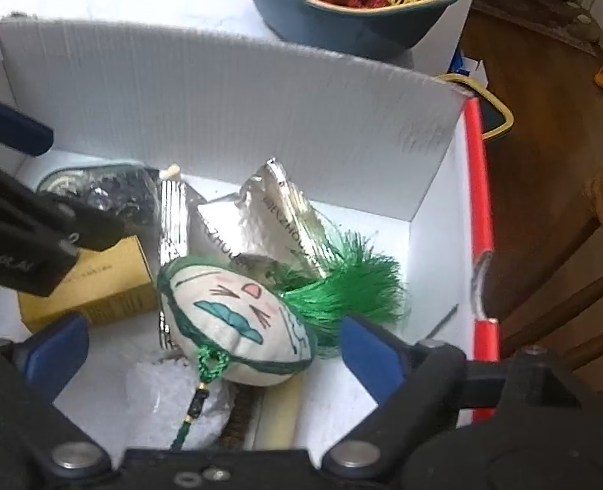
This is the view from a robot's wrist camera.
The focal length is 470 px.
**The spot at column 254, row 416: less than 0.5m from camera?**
Yep

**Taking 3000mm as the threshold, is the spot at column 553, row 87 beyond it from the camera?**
Nope

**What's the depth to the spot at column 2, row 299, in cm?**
23.4cm

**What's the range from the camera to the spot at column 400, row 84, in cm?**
22.4cm

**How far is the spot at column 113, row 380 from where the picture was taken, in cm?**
22.4cm

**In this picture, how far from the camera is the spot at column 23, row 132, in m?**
0.180m

